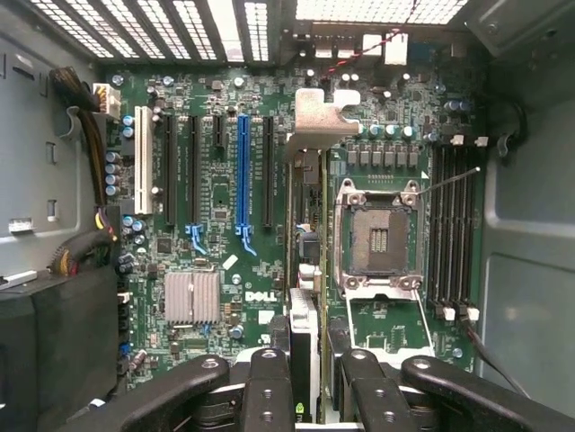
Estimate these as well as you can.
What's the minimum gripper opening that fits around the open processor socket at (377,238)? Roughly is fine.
8 cm
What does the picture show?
A black robotic gripper holds an expansion card upright over a green Dell motherboard inside an open computer case.
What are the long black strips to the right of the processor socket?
They are memory module slots.
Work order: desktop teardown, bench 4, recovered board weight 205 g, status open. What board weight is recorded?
205 g
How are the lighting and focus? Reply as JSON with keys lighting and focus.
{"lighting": "bright", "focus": "mostly sharp"}
